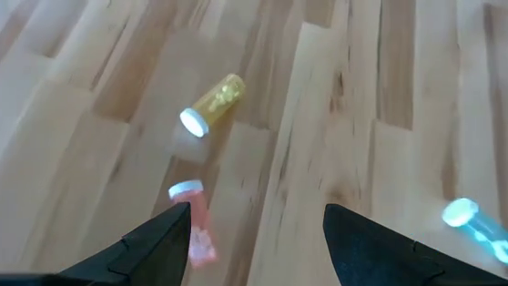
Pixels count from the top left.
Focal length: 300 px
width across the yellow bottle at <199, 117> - 2 centimetres.
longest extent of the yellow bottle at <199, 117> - 7 centimetres.
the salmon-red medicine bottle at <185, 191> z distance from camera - 24 centimetres.
